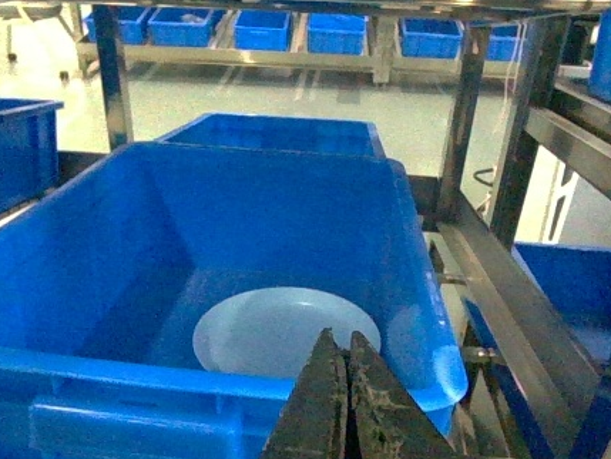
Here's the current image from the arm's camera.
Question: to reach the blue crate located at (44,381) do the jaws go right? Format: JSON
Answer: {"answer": false}

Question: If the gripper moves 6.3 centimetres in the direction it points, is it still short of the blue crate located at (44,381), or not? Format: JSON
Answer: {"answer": true}

